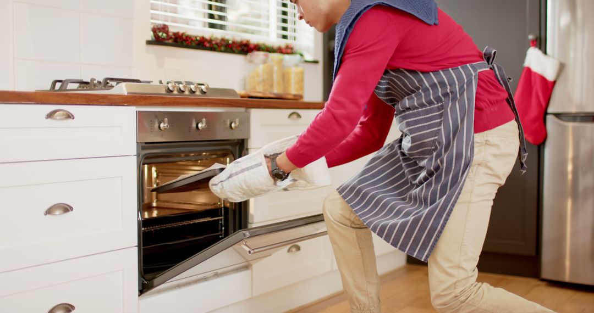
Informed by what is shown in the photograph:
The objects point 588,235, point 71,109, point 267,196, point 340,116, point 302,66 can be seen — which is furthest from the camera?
point 302,66

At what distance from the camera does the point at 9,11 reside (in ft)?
6.51

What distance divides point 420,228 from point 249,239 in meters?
0.50

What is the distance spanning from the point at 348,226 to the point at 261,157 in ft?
1.12

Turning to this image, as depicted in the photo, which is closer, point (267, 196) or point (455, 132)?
point (455, 132)

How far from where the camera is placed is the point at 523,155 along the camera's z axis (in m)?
1.50

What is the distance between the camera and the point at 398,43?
128cm

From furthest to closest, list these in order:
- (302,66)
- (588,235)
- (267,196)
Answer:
(302,66), (588,235), (267,196)

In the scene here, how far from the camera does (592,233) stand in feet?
8.27

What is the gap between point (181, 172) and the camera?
203cm

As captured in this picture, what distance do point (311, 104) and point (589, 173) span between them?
133cm

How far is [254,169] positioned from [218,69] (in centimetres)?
145

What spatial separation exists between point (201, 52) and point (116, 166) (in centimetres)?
111

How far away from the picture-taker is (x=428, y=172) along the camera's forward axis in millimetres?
1342

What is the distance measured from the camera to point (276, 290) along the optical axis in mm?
2242

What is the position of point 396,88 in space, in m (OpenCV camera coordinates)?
(0.25, -0.17, 1.39)

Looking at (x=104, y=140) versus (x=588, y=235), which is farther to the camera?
(x=588, y=235)

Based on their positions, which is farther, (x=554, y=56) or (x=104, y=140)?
(x=554, y=56)

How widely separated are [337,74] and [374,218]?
384 millimetres

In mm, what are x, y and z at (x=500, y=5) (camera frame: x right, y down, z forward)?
(1003, -745, 2701)

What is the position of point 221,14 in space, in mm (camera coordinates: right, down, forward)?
(-379, -718, 2762)

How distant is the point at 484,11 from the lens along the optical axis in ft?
9.00

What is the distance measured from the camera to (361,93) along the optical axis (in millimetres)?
1236
